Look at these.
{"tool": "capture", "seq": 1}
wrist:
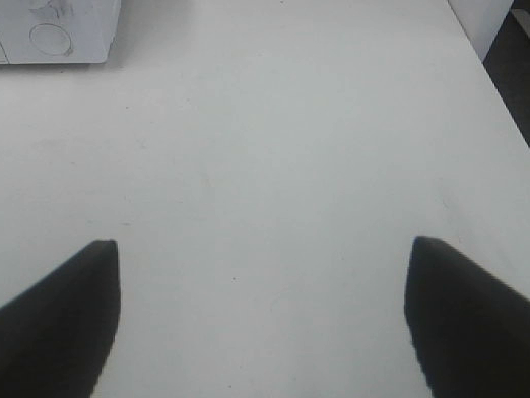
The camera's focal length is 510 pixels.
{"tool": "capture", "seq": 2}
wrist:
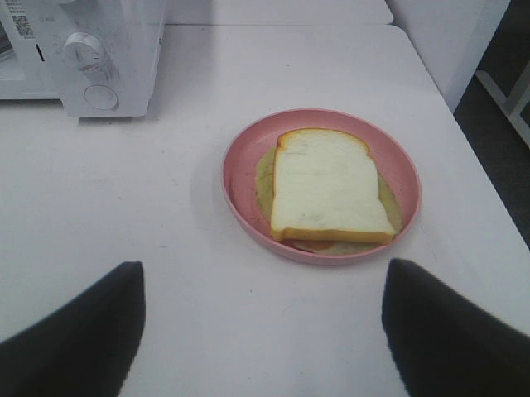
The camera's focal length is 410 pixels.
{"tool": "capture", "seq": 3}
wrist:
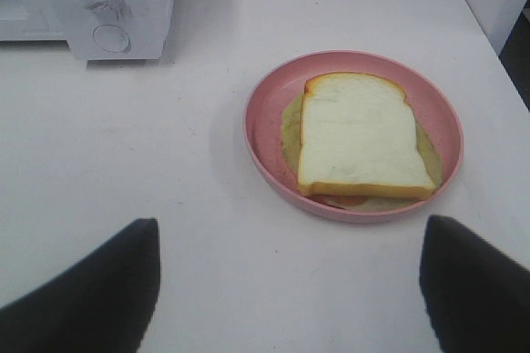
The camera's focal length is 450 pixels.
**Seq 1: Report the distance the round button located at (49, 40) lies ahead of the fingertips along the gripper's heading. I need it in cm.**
38 cm from the fingertips.

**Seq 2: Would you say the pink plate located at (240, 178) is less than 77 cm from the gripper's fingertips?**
yes

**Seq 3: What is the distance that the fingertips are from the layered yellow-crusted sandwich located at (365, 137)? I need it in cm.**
The layered yellow-crusted sandwich located at (365, 137) is 29 cm away.

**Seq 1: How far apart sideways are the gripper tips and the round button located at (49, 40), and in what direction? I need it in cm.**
Something like 19 cm left.

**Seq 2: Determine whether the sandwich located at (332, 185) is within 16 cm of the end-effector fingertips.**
no

